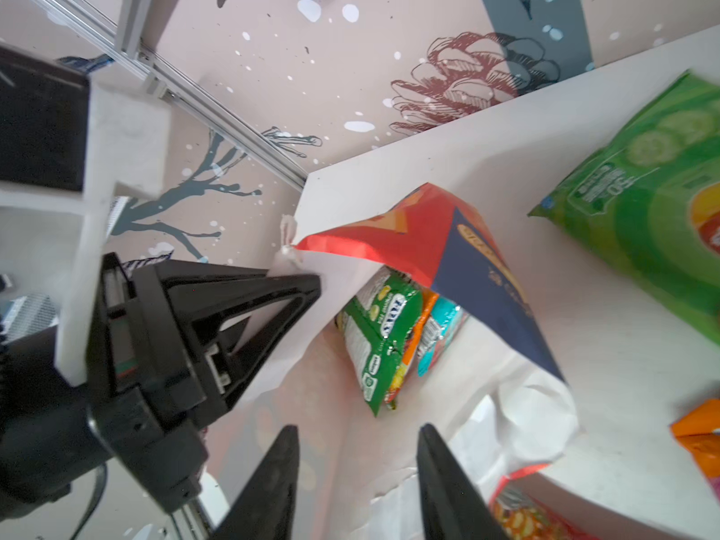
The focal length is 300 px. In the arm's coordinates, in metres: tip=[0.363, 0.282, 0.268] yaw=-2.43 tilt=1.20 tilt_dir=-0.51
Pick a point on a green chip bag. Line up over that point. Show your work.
Green chip bag: at (675, 203)
Where the gripper would land: (498, 457)
Error right in the picture ≈ 0.142 m
Error up in the picture ≈ 0.149 m
Picture right, in the arm's axes = (cos(yaw), sin(yaw)) = (cos(-2.43), sin(-2.43)) = (-0.757, -0.653)
Picture up, in the arm's axes = (-sin(yaw), cos(yaw)) = (0.653, -0.757)
Move = error right × picture right + error up × picture up = 0.142 × (-0.757, -0.653) + 0.149 × (0.653, -0.757) = (-0.010, -0.206) m
New position = tip + move = (0.363, 0.282) + (-0.010, -0.206) = (0.353, 0.076) m
Length of the move = √((-0.010)² + (-0.206)²) = 0.206 m
Lined up before the move (within 0.02 m)? 0.206 ≥ 0.02, so no
